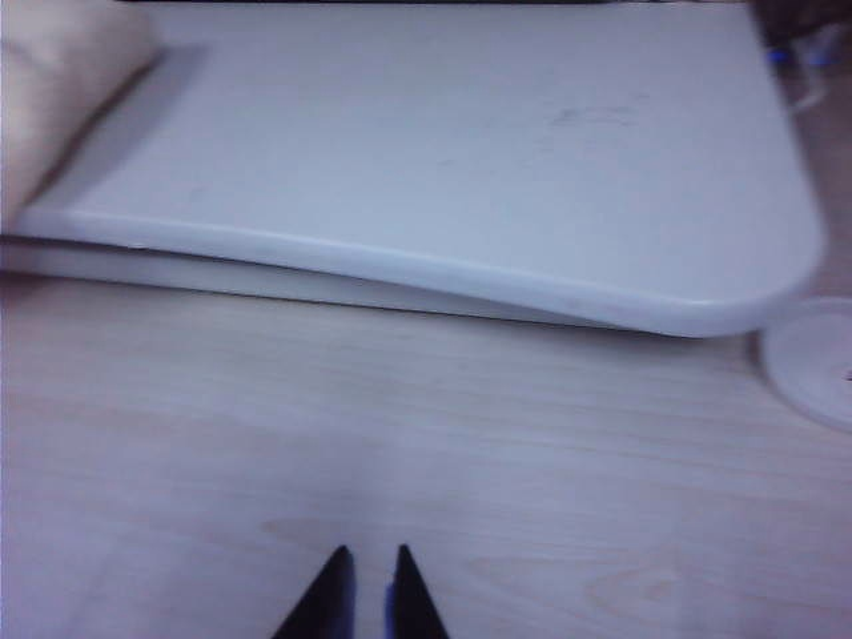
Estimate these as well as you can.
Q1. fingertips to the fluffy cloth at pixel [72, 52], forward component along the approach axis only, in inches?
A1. approx. 10.7 in

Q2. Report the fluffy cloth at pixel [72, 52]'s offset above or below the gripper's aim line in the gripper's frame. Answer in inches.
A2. up by 1.4 in

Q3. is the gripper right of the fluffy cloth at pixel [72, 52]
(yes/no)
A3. yes

